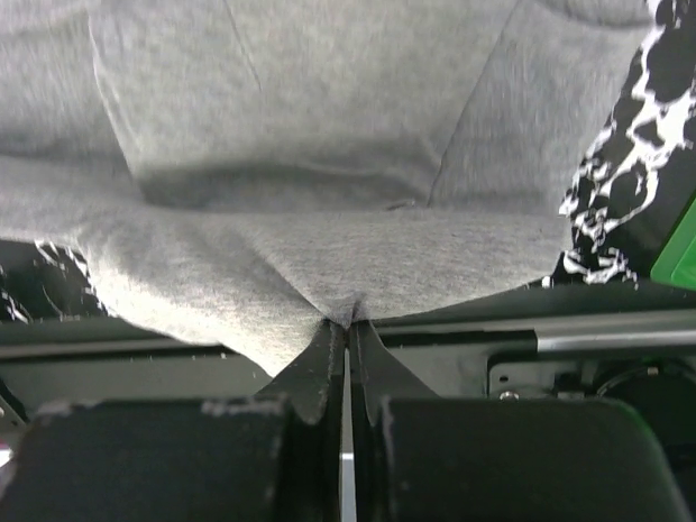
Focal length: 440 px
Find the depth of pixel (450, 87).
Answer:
212 mm.
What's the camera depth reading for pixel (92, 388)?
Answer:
374 mm.
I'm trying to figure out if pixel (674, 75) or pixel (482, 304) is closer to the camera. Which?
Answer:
Pixel (674, 75).
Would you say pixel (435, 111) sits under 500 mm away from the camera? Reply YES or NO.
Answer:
YES.
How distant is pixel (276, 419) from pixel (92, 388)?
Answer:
412 mm.
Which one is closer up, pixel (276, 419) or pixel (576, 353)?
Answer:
Pixel (276, 419).
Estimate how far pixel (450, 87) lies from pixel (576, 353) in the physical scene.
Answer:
195 mm.
